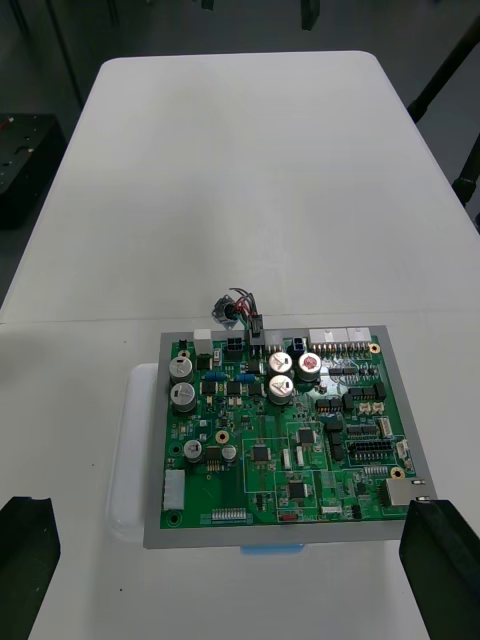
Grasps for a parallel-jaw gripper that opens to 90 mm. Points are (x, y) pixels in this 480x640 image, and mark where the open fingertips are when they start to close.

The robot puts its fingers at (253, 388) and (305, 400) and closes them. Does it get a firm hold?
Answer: Yes

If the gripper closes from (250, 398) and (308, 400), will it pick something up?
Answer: Yes

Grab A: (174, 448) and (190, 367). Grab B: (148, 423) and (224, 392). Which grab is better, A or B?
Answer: B

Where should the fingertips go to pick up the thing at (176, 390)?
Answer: [[150, 417], [217, 384]]

